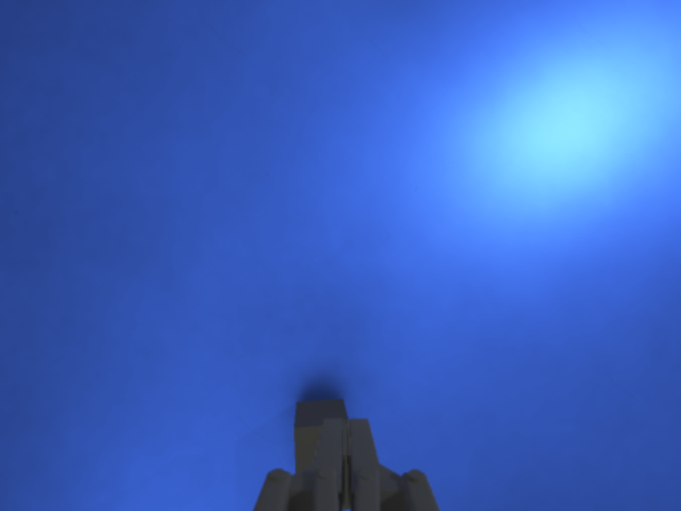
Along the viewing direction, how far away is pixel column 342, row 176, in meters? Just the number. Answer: 0.242
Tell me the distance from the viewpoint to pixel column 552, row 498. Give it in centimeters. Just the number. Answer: 24.8
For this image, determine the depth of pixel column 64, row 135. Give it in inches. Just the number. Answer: 9.0
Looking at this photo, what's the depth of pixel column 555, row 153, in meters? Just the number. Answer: 0.255
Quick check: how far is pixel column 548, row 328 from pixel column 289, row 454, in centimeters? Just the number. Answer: 19.2
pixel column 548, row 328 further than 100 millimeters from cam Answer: yes
